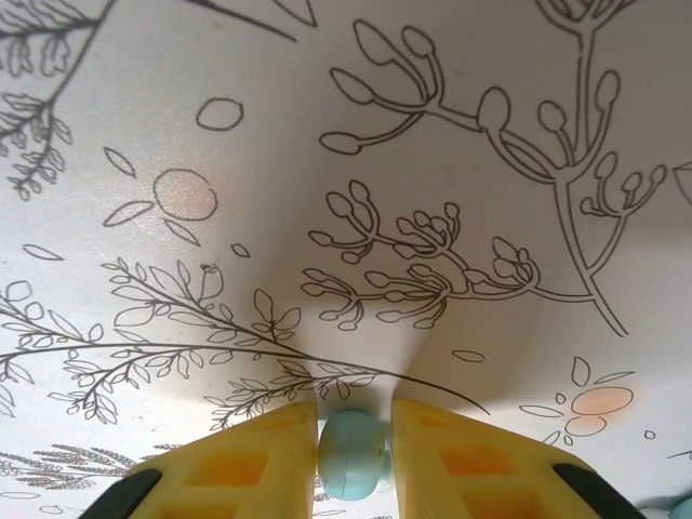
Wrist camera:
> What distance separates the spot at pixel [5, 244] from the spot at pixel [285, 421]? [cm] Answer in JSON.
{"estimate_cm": 5.6}
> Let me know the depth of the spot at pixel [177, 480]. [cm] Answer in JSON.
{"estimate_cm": 6.1}
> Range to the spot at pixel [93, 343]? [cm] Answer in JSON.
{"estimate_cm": 8.1}
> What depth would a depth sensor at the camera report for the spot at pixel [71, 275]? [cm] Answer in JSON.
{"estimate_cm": 7.0}
